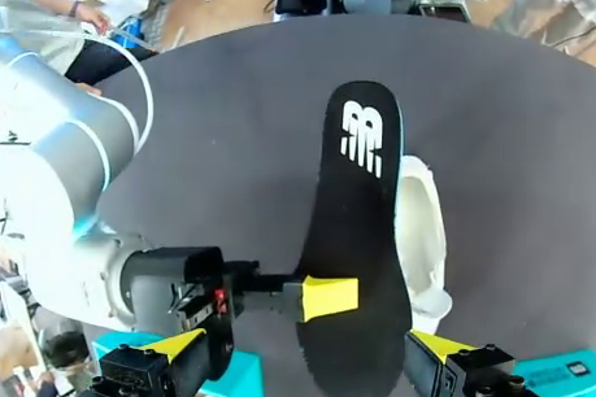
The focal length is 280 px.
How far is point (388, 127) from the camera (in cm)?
16.8
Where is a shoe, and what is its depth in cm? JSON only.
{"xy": [418, 221], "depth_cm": 33.4}
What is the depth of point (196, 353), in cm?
9.7
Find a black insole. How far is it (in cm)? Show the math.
Pixel: (352, 348)
Edges: (305, 244), (395, 244)
Size in pixels = 395 − 305 = 90 px
Physical size ≈ 5.8 cm
Depth = focal length × physical size ÷ size in pixels = 280 × 5.8 ÷ 90 = 18.0 cm
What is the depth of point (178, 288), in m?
0.149
